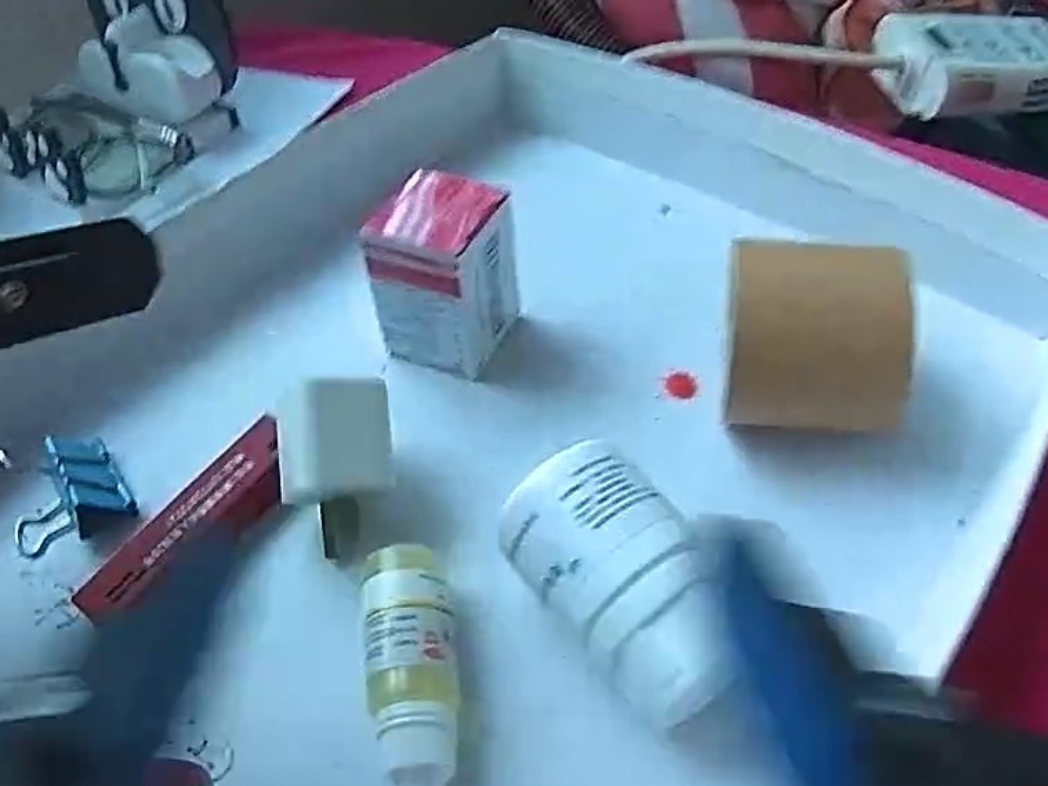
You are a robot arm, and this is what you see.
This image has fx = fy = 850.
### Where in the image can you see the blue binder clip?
(x=84, y=482)

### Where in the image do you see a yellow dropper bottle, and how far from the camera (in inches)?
(x=409, y=641), 6.9 inches

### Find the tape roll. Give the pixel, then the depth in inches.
(x=816, y=332), 7.7 inches

